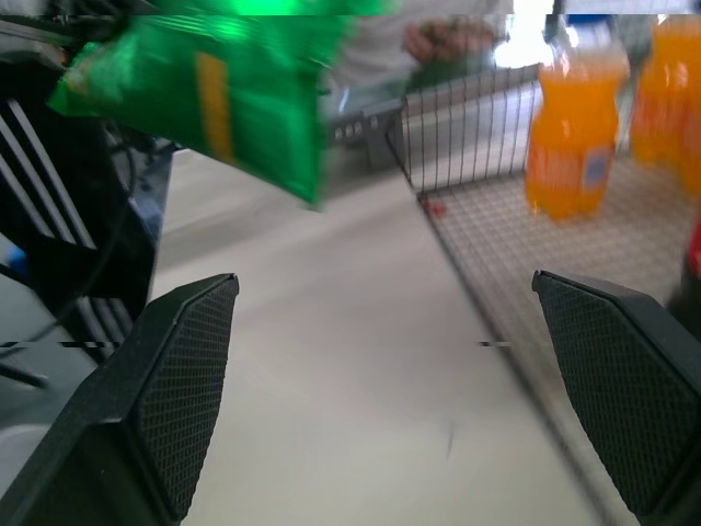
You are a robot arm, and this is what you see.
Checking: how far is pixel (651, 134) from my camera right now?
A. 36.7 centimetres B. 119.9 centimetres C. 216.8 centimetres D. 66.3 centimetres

A

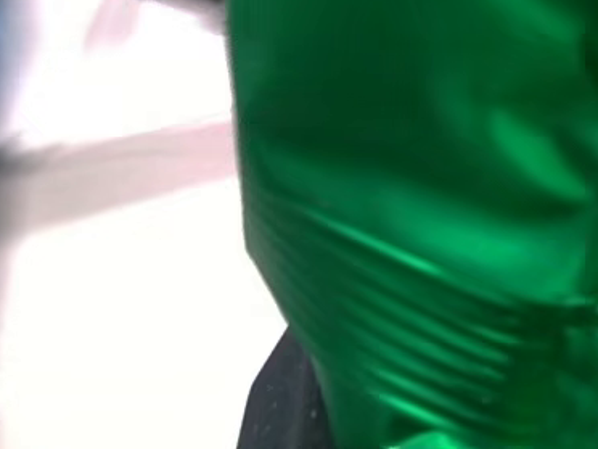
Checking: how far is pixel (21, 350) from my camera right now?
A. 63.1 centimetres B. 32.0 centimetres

B

